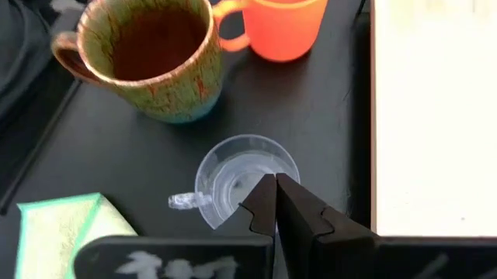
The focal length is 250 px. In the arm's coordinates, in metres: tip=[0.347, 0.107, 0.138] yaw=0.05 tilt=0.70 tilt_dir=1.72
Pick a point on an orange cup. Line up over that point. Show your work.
Orange cup: at (282, 22)
Going straight down, the gripper lands at: (274, 207)
Offset right in the picture ≈ 0.012 m
Offset up in the picture ≈ 0.156 m
Picture right, in the arm's axes = (cos(yaw), sin(yaw)) = (cos(0.05), sin(0.05)) = (0.999, 0.050)
Picture up, in the arm's axes = (-sin(yaw), cos(yaw)) = (-0.050, 0.999)
Move = offset right · picture right + offset up · picture up = 0.012 · (0.999, 0.050) + 0.156 · (-0.050, 0.999) = (0.004, 0.156) m
Goal = tip + move = (0.347, 0.107) + (0.004, 0.156) = (0.351, 0.263) m
Length of the move = √(0.004² + 0.156²) = 0.156 m
Lined up already (within 0.02 m)? 0.156 ≥ 0.02, so no
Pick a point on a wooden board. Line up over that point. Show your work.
Wooden board: at (433, 47)
Going straight down, the gripper lands at: (274, 207)
Offset right in the picture ≈ 0.159 m
Offset up in the picture ≈ 0.146 m
Picture right, in the arm's axes = (cos(yaw), sin(yaw)) = (cos(0.05), sin(0.05)) = (0.999, 0.050)
Picture up, in the arm's axes = (-sin(yaw), cos(yaw)) = (-0.050, 0.999)
Move = offset right · picture right + offset up · picture up = 0.159 · (0.999, 0.050) + 0.146 · (-0.050, 0.999) = (0.152, 0.154) m
Goal = tip + move = (0.347, 0.107) + (0.152, 0.154) = (0.499, 0.261) m
Length of the move = √(0.152² + 0.154²) = 0.216 m
Lined up already (within 0.02 m)? 0.216 ≥ 0.02, so no
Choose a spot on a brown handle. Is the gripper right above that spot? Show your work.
Brown handle: at (64, 46)
Going straight down, the gripper lands at: (274, 207)
Offset right in the picture ≈ -0.161 m
Offset up in the picture ≈ 0.115 m
Picture right, in the arm's axes = (cos(yaw), sin(yaw)) = (cos(0.05), sin(0.05)) = (0.999, 0.050)
Picture up, in the arm's axes = (-sin(yaw), cos(yaw)) = (-0.050, 0.999)
Move = offset right · picture right + offset up · picture up = -0.161 · (0.999, 0.050) + 0.115 · (-0.050, 0.999) = (-0.167, 0.107) m
Goal = tip + move = (0.347, 0.107) + (-0.167, 0.107) = (0.180, 0.214) m
Length of the move = √((-0.167)² + 0.107²) = 0.198 m
Lined up (within 0.02 m)? 0.198 ≥ 0.02, so no
